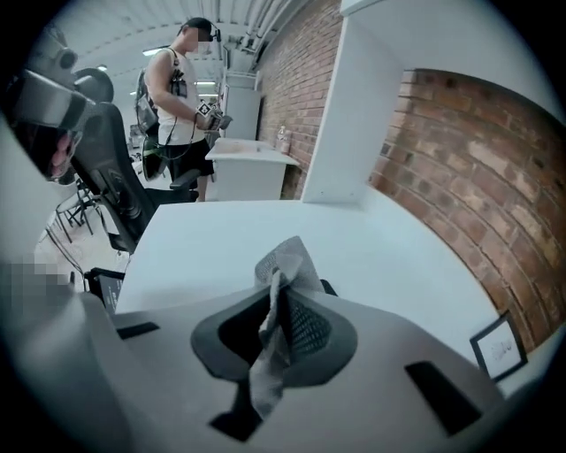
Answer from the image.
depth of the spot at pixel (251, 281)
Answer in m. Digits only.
0.166
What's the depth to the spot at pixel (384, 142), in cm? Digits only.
37.2
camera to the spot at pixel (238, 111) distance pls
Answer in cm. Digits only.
167.8
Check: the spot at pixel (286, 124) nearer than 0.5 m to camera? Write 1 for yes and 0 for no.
0
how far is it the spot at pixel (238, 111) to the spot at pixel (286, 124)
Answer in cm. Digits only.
124.3
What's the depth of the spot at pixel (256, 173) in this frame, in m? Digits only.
0.852
